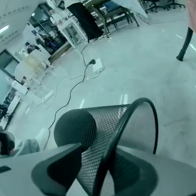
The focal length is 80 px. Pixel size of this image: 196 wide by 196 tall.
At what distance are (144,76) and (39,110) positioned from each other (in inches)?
45.94

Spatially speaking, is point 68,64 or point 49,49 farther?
point 49,49

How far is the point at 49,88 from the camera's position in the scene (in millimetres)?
1221

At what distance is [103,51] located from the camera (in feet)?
3.18

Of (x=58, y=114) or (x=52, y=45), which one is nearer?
(x=58, y=114)

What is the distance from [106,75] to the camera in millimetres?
612

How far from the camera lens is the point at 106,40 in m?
1.24

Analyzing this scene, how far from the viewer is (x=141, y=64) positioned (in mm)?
493

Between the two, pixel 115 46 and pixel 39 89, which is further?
pixel 39 89

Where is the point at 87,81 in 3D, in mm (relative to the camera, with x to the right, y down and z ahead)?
(-89, -137, 698)

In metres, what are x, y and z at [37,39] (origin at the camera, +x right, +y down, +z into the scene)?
(-3.343, -3.347, 3.576)

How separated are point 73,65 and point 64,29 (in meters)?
1.73

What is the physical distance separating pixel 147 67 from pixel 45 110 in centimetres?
101.4

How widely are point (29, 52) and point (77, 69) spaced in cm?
374.8

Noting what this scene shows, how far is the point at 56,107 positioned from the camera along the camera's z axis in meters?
0.73

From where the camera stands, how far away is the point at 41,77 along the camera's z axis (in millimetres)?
2436

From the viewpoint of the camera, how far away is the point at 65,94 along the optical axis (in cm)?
78.2

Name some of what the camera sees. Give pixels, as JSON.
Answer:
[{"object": "mesh wall", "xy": [95, 130]}]
